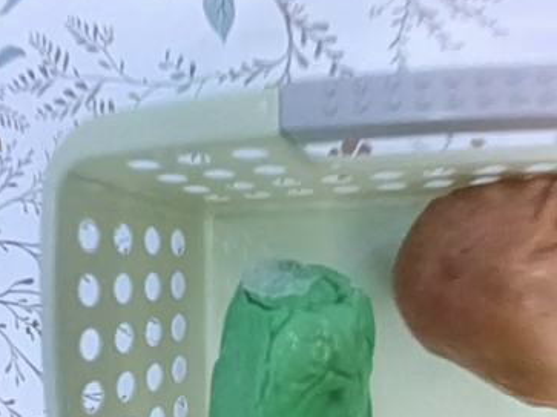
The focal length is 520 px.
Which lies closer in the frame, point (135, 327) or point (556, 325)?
point (556, 325)

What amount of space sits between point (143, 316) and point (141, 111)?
6.7cm

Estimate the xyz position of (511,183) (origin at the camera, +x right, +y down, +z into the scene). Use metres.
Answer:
(0.064, -0.007, 0.134)

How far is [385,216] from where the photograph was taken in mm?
178

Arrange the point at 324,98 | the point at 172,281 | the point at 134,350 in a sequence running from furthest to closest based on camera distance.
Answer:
the point at 172,281 > the point at 134,350 > the point at 324,98

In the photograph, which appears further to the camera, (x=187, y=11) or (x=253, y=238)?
(x=187, y=11)

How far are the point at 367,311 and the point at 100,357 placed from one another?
8.8cm

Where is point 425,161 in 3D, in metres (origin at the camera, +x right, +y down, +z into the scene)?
(0.038, -0.012, 0.133)

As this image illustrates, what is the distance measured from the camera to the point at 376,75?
10.4 cm

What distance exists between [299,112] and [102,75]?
0.150m

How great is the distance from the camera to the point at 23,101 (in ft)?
0.786

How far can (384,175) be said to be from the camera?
0.480 ft

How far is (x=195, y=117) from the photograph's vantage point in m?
0.116

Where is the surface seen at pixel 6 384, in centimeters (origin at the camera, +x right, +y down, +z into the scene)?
(-13.6, 8.7, 22.8)

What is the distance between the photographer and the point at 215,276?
0.634ft

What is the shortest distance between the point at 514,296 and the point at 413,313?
3.2 centimetres

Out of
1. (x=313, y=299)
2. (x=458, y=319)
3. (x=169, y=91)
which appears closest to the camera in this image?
(x=313, y=299)

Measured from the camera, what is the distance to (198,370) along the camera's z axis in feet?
0.607

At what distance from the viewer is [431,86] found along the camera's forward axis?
100mm

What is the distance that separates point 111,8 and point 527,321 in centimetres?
21.7

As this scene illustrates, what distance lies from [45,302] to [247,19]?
0.139 metres

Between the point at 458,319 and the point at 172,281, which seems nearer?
the point at 458,319

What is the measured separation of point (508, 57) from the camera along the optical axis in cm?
17.3
